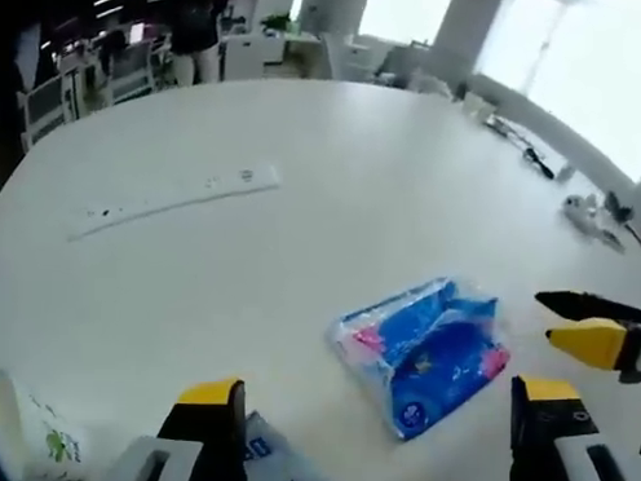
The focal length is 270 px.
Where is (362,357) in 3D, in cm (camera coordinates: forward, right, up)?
(17.8, 2.8, -8.2)

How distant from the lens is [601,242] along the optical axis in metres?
0.426

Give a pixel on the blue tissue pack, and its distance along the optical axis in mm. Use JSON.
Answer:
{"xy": [423, 351], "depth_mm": 179}

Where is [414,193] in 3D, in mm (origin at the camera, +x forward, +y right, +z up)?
(371, 131, 69)

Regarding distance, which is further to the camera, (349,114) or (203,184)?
(349,114)

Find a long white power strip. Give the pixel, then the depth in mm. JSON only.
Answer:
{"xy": [175, 197], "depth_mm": 303}

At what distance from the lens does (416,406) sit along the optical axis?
0.160m

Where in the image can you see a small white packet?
[39, 432]

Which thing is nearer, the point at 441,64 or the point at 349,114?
the point at 349,114

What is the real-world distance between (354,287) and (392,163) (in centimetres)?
26.3

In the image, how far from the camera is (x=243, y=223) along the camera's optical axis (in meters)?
0.285

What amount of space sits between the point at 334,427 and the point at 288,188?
0.877ft

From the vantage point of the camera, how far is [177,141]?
0.405 meters

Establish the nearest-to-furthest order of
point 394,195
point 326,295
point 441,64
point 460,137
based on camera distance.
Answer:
1. point 326,295
2. point 394,195
3. point 460,137
4. point 441,64

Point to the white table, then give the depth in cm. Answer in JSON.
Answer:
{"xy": [252, 257], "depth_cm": 25.4}

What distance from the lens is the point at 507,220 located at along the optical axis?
372 millimetres

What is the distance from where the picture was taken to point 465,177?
0.448m

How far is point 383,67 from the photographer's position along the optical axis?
2.135 meters

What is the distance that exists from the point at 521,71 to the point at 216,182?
246.1 cm

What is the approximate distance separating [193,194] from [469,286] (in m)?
0.337

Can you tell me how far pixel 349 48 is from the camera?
8.141 ft
